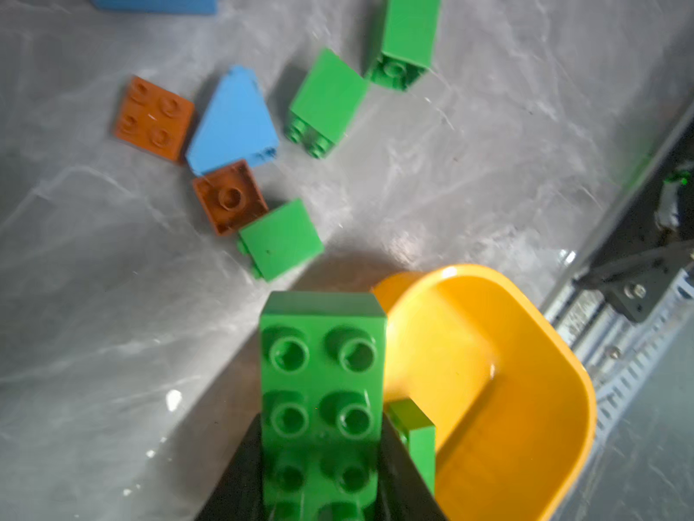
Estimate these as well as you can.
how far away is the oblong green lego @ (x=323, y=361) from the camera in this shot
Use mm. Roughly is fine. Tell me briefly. Maybe 69 mm.
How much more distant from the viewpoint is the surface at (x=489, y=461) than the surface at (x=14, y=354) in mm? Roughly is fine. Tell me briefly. 71 mm, approximately.
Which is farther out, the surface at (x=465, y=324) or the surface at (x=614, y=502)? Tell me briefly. Looks like the surface at (x=614, y=502).
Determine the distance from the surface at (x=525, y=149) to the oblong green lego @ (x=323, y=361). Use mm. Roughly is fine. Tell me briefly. That's roughly 248 mm.
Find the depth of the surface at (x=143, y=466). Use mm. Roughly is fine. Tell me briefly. I'd estimate 178 mm.
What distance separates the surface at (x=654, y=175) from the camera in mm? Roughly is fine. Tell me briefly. Estimated at 277 mm.
